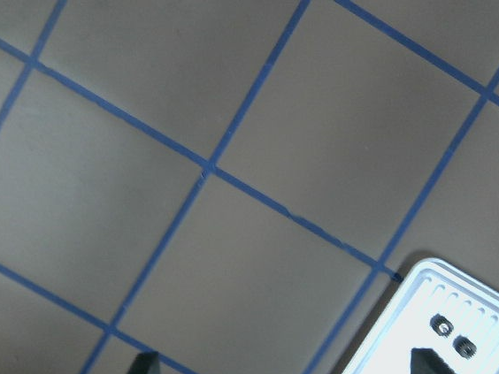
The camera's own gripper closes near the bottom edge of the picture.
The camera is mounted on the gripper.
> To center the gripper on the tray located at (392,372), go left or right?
Should be right.
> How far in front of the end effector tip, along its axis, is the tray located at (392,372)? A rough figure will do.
Looks like 13 in.
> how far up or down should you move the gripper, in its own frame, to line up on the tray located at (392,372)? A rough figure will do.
Shift 7 in down.
